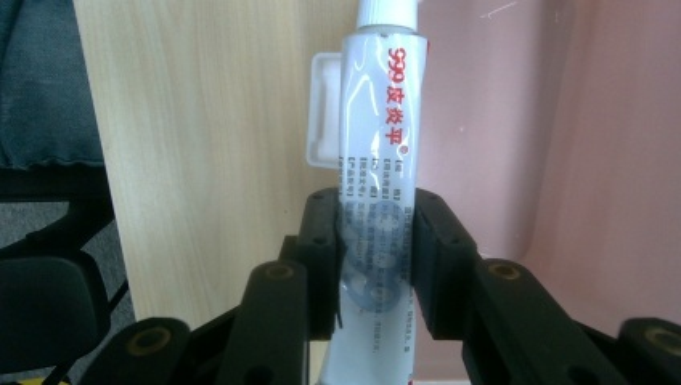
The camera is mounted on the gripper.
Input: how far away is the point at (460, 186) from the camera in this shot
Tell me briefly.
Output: Somewhere near 26.6 centimetres.
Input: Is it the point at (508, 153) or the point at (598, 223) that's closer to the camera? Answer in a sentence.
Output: The point at (598, 223) is closest.
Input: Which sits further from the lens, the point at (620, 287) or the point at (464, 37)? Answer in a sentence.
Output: It would be the point at (464, 37).
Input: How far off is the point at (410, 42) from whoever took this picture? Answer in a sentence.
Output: The depth is 7.9 centimetres.
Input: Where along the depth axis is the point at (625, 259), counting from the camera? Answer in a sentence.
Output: The camera is 19.6 centimetres from the point at (625, 259).
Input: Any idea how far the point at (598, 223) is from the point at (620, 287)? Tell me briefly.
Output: Around 4.0 centimetres.
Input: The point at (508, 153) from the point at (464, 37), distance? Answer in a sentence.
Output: It's about 9.1 centimetres.
